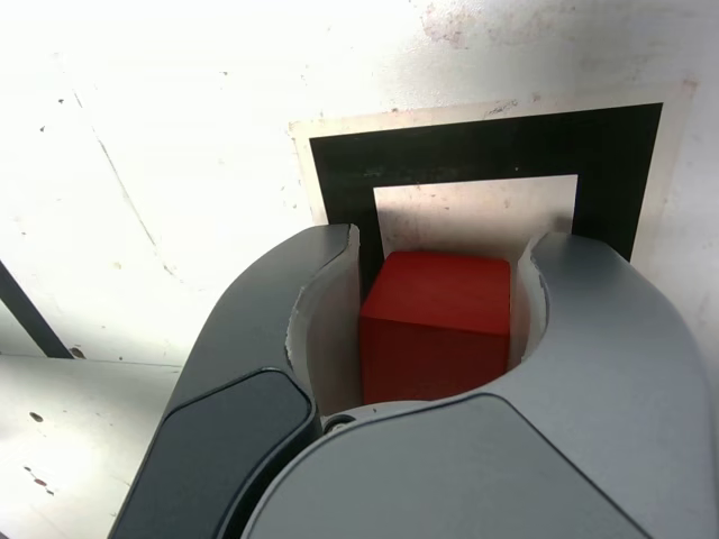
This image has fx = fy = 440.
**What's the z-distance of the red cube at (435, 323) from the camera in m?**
Roughly 0.115 meters

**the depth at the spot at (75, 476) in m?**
Roughly 0.347 meters

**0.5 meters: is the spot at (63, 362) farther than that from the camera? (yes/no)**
No

